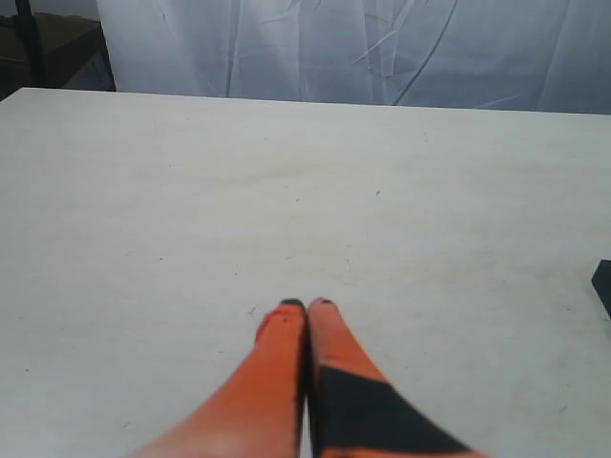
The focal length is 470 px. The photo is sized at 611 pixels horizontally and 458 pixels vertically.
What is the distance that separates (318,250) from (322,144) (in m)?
0.202

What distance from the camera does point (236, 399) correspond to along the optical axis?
0.238 ft

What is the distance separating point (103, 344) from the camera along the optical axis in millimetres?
316

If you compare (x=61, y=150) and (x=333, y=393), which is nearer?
(x=333, y=393)

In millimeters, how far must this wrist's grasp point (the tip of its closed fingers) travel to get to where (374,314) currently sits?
236

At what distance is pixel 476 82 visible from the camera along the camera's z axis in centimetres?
79.0

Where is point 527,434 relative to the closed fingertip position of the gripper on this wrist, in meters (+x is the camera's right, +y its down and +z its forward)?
(0.128, 0.100, 0.155)

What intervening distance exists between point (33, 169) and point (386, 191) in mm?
369

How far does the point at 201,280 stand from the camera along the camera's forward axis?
37.0cm

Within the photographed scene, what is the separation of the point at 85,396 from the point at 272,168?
0.973 ft

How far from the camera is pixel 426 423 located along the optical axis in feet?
0.229

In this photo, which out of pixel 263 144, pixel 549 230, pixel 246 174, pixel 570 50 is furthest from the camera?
pixel 570 50

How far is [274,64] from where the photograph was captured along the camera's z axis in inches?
30.87

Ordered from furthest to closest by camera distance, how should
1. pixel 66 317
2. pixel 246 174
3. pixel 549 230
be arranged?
pixel 246 174 → pixel 549 230 → pixel 66 317

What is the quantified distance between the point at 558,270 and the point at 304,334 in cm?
36.7

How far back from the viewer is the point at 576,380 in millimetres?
307

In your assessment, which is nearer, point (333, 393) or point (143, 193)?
point (333, 393)

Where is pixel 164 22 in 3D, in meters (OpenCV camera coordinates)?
(-0.218, -0.290, 0.739)

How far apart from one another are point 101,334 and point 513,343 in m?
0.283

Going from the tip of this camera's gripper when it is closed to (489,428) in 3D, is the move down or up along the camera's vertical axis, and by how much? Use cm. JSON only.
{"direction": "down", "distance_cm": 9.7}

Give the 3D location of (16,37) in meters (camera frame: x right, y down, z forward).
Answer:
(-0.495, -0.293, 0.817)

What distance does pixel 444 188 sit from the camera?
49.6 centimetres

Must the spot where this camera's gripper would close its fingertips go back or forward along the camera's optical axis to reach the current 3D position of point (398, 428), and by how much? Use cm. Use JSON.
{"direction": "back", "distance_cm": 5.3}

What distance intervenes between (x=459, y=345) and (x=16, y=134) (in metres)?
0.537

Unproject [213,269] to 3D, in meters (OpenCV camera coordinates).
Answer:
(-0.073, 0.050, 0.380)

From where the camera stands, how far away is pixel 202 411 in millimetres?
69

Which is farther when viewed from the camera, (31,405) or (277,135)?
(277,135)
